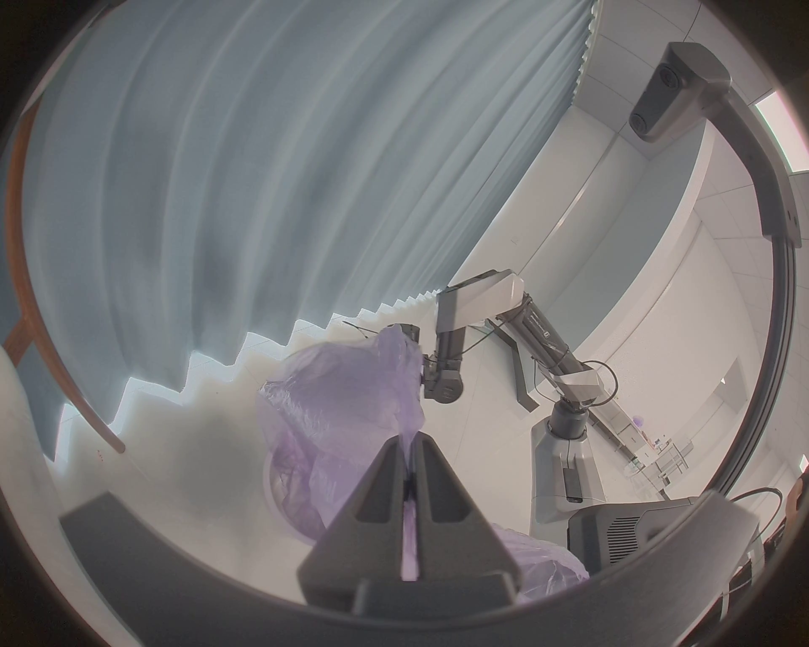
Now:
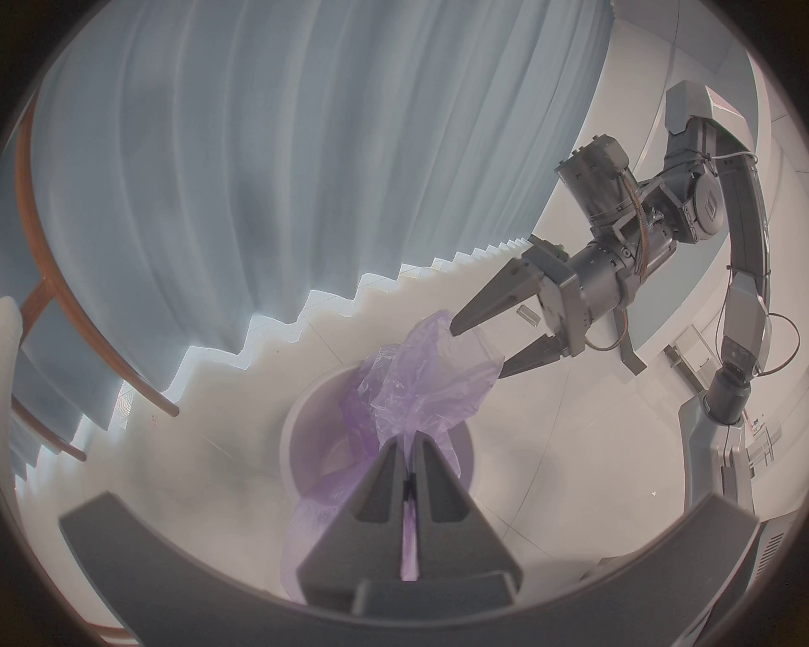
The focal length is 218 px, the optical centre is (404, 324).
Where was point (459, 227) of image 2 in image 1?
[385, 283]
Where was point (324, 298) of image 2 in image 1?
[259, 341]
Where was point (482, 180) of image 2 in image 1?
[411, 247]
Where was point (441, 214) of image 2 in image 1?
[371, 273]
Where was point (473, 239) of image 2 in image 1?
[397, 292]
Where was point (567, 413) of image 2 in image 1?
[467, 446]
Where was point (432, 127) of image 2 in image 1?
[380, 207]
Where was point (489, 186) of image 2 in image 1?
[416, 251]
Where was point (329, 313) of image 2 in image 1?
[262, 355]
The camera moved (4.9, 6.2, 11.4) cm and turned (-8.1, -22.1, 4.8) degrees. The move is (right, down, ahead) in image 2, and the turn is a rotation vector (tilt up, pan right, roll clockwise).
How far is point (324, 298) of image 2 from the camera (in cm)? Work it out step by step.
In image 1: (259, 341)
Lens distortion: too large to triangulate
Depth by eye ≈ 67.3 cm
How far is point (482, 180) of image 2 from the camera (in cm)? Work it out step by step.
In image 1: (411, 247)
Lens distortion: too large to triangulate
Depth by eye ≈ 75.8 cm
